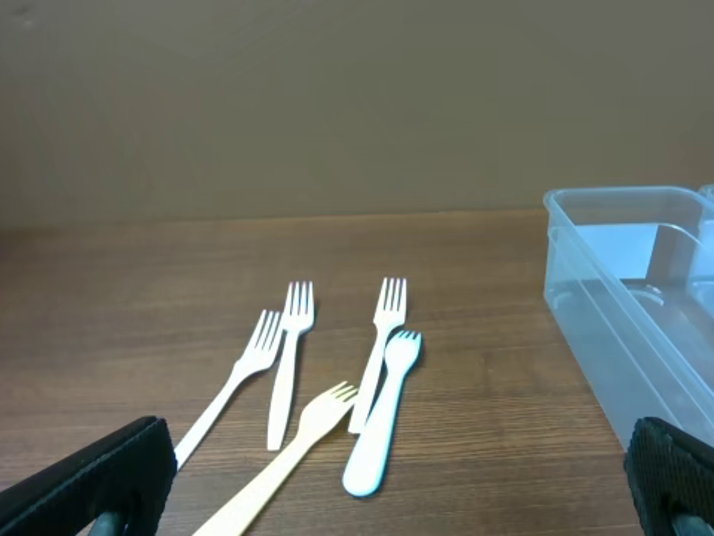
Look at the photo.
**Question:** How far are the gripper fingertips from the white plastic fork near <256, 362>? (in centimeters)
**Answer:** Roughly 30.6 cm.

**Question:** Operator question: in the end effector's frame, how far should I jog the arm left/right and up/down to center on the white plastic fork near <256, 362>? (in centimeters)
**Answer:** 11.5 cm left; 15.8 cm down.

